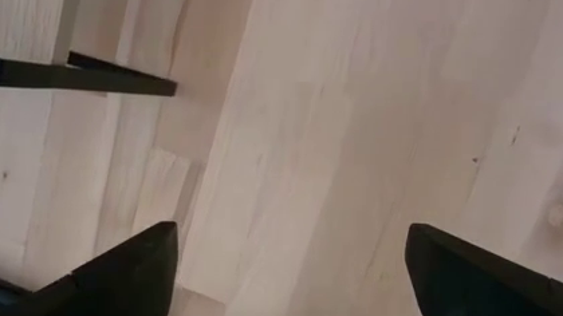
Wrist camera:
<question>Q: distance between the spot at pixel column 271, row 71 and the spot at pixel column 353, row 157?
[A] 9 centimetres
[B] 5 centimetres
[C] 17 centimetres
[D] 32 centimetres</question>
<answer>[A]</answer>
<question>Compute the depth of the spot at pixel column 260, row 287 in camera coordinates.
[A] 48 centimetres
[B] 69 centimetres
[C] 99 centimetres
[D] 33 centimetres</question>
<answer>[D]</answer>
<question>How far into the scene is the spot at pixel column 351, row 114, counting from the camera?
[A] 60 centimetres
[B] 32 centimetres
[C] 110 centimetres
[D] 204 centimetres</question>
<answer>[B]</answer>
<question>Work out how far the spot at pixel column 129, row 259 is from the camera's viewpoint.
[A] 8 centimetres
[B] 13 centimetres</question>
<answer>[A]</answer>
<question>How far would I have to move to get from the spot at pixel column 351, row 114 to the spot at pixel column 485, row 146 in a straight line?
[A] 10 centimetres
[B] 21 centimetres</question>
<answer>[A]</answer>
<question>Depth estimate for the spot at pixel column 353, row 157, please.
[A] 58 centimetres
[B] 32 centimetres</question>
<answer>[B]</answer>
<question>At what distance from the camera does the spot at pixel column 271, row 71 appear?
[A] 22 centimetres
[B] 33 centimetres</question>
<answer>[B]</answer>
